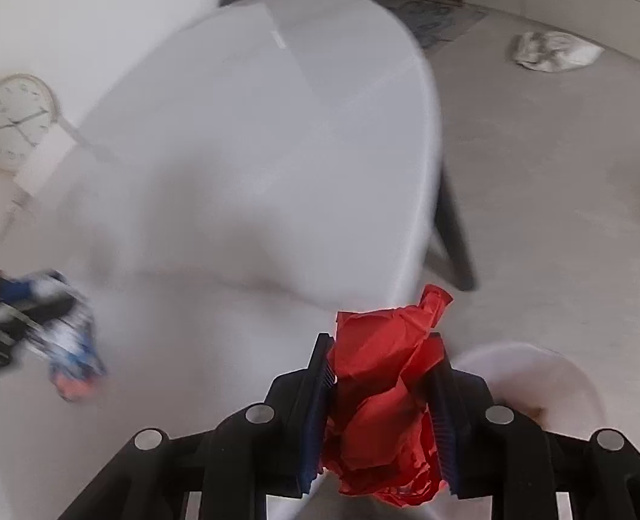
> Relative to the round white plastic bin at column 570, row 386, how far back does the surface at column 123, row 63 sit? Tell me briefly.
Something like 42.5 centimetres.
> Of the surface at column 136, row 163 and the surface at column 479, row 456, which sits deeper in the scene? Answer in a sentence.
The surface at column 136, row 163 is further away.
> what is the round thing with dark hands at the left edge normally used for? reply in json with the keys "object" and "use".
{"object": "clock", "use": "telling the time"}
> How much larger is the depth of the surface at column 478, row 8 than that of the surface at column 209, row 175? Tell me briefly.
Roughly 117.4 centimetres.
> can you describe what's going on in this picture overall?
a black gripper is holding a crumpled red wrapper or piece of paper near the edge of a glossy white table, with a round pale container below. at the left, something dark is holding a blurry blue, white and pinkish crumpled item. there's also a crumpled whitish thing on the grey floor and a round dial at the left edge.
